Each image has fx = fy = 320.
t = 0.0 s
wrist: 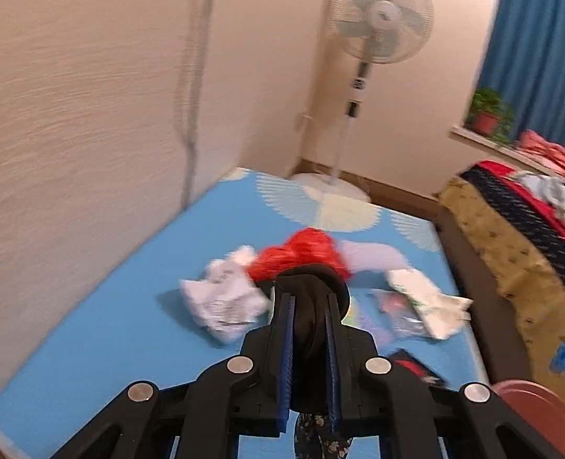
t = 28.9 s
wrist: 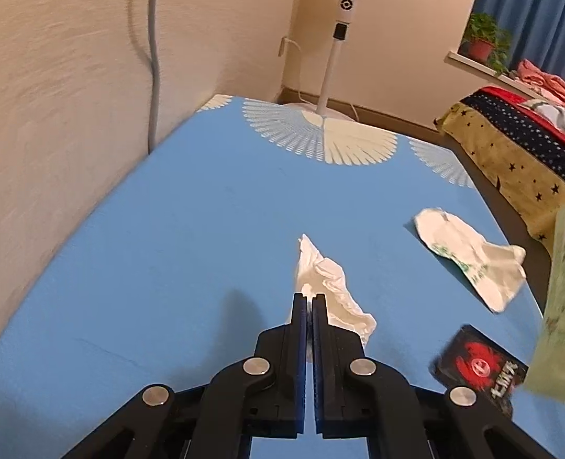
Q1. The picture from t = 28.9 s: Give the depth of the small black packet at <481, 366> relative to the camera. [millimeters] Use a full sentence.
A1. Looking through the camera, the small black packet at <481, 366> is about 209mm away.

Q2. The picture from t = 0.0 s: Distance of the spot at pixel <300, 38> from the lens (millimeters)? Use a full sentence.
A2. The distance between the lens and the spot at pixel <300, 38> is 885mm.

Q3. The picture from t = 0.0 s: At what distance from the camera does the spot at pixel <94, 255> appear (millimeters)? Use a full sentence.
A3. The spot at pixel <94, 255> has a depth from the camera of 315mm.

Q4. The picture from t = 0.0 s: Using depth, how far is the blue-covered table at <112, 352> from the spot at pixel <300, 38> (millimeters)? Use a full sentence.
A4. The actual distance between the blue-covered table at <112, 352> and the spot at pixel <300, 38> is close to 971mm.

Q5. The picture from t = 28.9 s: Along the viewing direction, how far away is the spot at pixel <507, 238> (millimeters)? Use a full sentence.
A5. Along the camera's viewing axis, the spot at pixel <507, 238> is 630mm out.

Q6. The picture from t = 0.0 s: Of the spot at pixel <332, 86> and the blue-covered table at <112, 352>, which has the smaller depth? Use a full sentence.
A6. When the spot at pixel <332, 86> and the blue-covered table at <112, 352> are compared by distance to the camera, the closer is the blue-covered table at <112, 352>.

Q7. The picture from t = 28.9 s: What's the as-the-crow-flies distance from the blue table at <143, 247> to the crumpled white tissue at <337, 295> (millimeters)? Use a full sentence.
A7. Going straight from the blue table at <143, 247> to the crumpled white tissue at <337, 295> covers 174mm.

